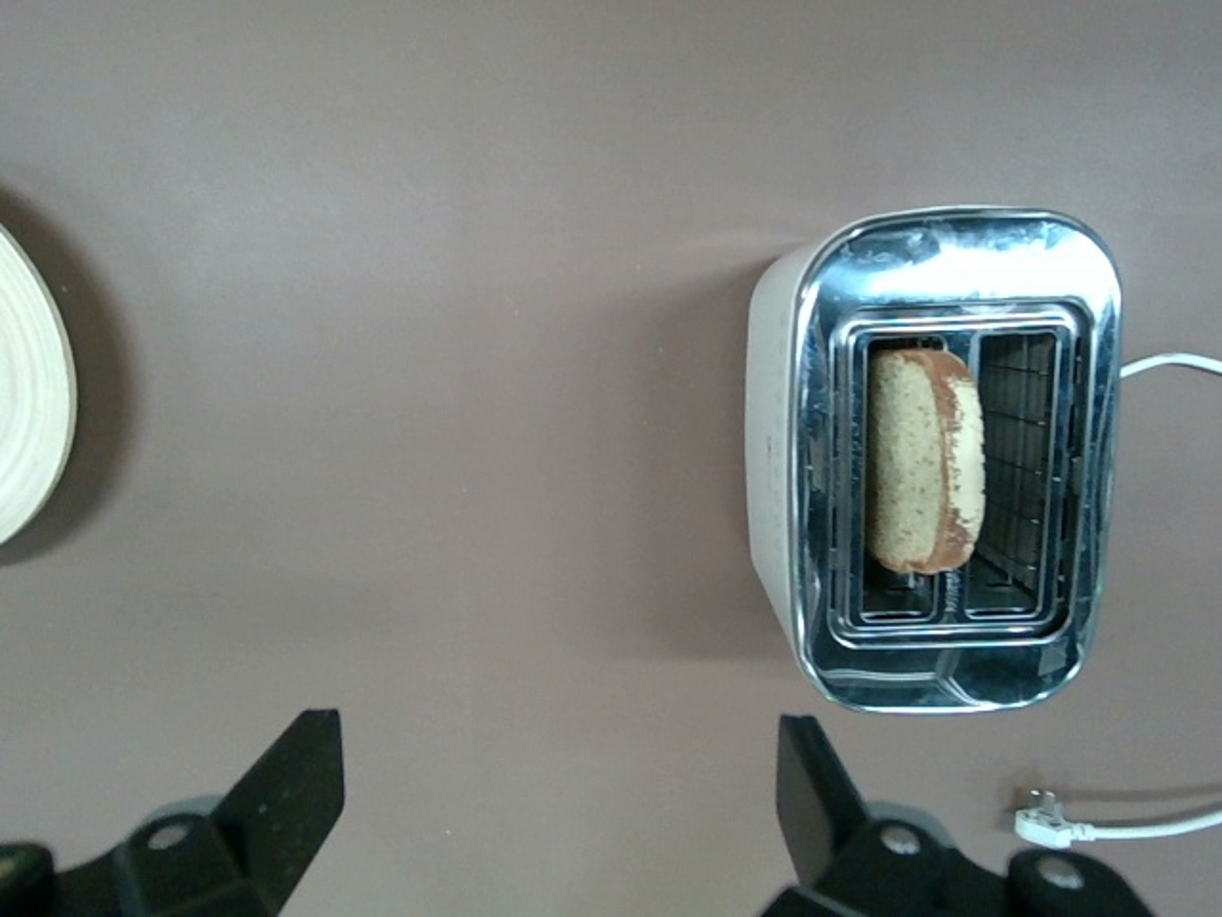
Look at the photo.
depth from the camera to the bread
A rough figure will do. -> 0.33 m
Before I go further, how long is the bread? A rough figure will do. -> 0.10 m
